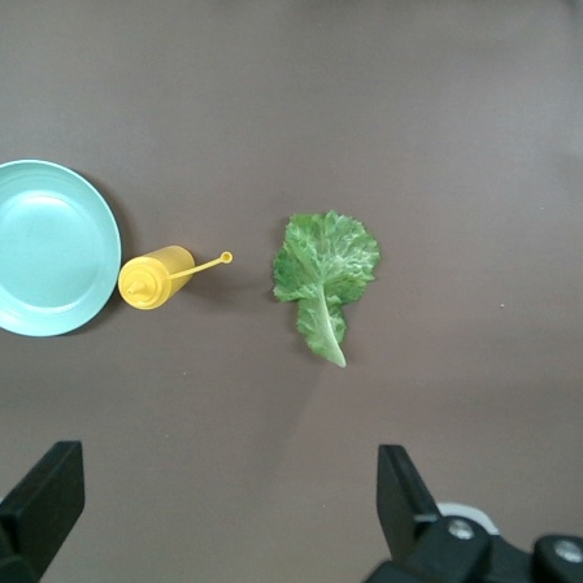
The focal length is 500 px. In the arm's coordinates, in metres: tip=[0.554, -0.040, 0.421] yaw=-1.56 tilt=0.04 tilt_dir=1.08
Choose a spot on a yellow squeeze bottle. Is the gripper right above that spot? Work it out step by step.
Yellow squeeze bottle: at (153, 277)
Spot straight below the gripper: (268, 289)
Gap right in the picture ~ -0.096 m
Gap up in the picture ~ 0.031 m
Picture right, in the arm's axes = (cos(yaw), sin(yaw)) = (cos(-1.56), sin(-1.56)) = (0.011, -1.000)
Picture up, in the arm's axes = (-sin(yaw), cos(yaw)) = (1.000, 0.011)
Move = gap right * picture right + gap up * picture up = -0.096 * (0.011, -1.000) + 0.031 * (1.000, 0.011) = (0.030, 0.096) m
New position = tip + move = (0.554, -0.040) + (0.030, 0.096) = (0.584, 0.056) m
Length of the move = sqrt(0.030**2 + 0.096**2) = 0.101 m
Lined up (within 0.02 m)? 0.101 >= 0.02, so no
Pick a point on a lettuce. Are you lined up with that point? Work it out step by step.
Lettuce: at (326, 259)
Spot straight below the gripper: (268, 289)
Gap right in the picture ~ 0.065 m
Gap up in the picture ~ 0.036 m
Picture right, in the arm's axes = (cos(yaw), sin(yaw)) = (cos(-1.56), sin(-1.56)) = (0.011, -1.000)
Picture up, in the arm's axes = (-sin(yaw), cos(yaw)) = (1.000, 0.011)
Move = gap right * picture right + gap up * picture up = 0.065 * (0.011, -1.000) + 0.036 * (1.000, 0.011) = (0.037, -0.065) m
New position = tip + move = (0.554, -0.040) + (0.037, -0.065) = (0.591, -0.105) m
Length of the move = sqrt(0.037**2 + (-0.065)**2) = 0.075 m
Lined up (within 0.02 m)? 0.075 >= 0.02, so no
